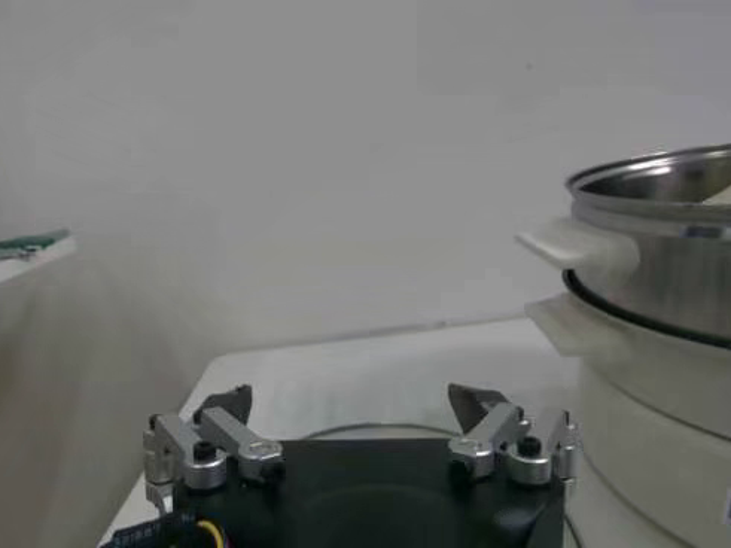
What's the camera's distance to pixel 426,323, in inches? Number only. -> 27.1
How far does the camera sit from pixel 128,139, in inches? Number only. -> 24.1
Distance of pixel 426,323 relative to pixel 471,234, in inches? Number only. -> 5.4
Can you tell me whether pixel 521,362 or pixel 9,282 is closer to the camera? -> pixel 521,362
how far away is pixel 471,234 from the camera in this shot
I need it in inches. Number only. -> 25.8
